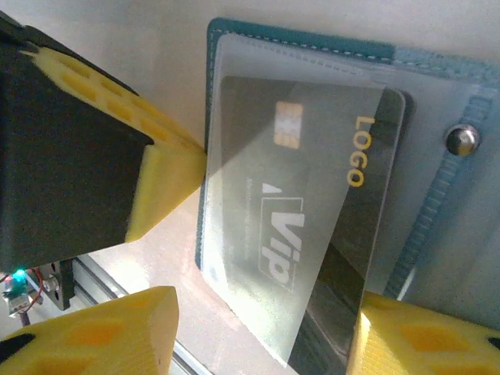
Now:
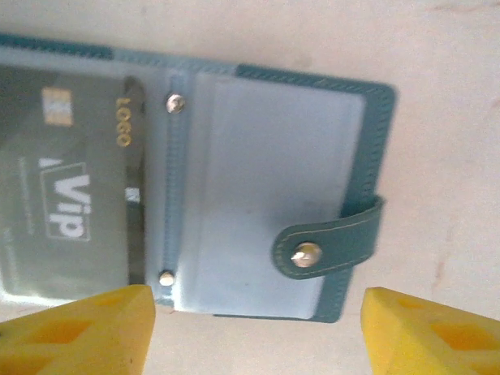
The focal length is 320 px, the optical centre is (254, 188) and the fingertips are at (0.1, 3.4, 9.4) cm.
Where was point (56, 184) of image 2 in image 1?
[273, 216]
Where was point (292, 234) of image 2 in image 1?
out of view
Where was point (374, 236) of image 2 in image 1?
out of view
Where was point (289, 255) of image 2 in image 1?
out of view
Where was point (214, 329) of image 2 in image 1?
out of view
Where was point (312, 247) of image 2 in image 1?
out of view
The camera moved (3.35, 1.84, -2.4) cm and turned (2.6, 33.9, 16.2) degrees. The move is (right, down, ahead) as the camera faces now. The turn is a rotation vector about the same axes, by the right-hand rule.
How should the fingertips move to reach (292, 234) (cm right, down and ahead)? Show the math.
Match in image 1: out of view, so can't triangulate
Depth ≈ 11.8 cm
Right of the camera = (x − centre x) × depth / focal length = (292 − 254) × 11.8 / 320 = 1.4 cm
Down from the camera = (y − centre y) × depth / focal length = (234 − 188) × 11.8 / 320 = 1.7 cm
Offset = (right, down, depth) − fingertips = (1.4, 1.7, 11.8) − (0.1, 3.4, 9.4) = (1.3, -1.7, 2.4) cm
Would the fingertips close on that exact spot? no
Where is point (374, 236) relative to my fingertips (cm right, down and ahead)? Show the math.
Match in image 1: out of view, so can't triangulate
Depth ≈ 13.3 cm
Right of the camera = (x − centre x) × depth / focal length = (374 − 254) × 13.3 / 320 = 5.0 cm
Down from the camera = (y − centre y) × depth / focal length = (236 − 188) × 13.3 / 320 = 2.0 cm
Offset = (right, down, depth) − fingertips = (5.0, 2.0, 13.3) − (0.1, 3.4, 9.4) = (4.9, -1.4, 3.9) cm
Would the fingertips close on that exact spot? no
